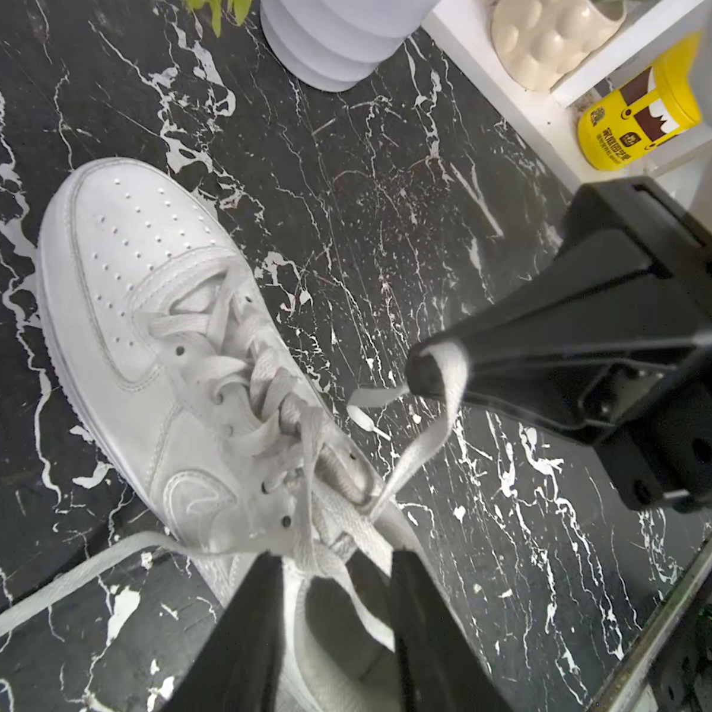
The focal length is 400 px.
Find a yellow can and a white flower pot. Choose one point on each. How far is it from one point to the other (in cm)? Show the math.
Yellow can: at (648, 110), depth ≈ 38.4 cm
White flower pot: at (545, 33), depth ≈ 36.6 cm
Difference in the image plane ≈ 12.2 cm
Depth difference = 38.4 - 36.6 = 1.8 cm
Straight-line distance = √(difference in the image plane² + depth difference²) = √(12.2² + 1.8²) = 12.3 cm
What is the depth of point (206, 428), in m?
0.157
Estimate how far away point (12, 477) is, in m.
0.184
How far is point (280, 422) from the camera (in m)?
0.148
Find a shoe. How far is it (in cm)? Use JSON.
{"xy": [197, 404], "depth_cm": 15.8}
